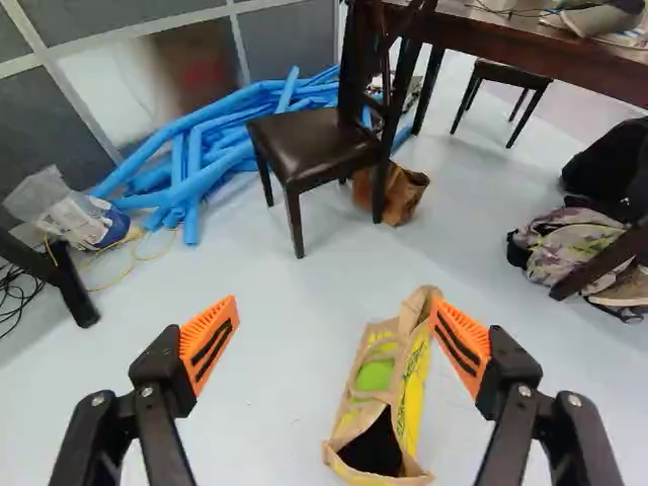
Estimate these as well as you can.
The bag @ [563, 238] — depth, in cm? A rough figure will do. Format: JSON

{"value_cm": 87}

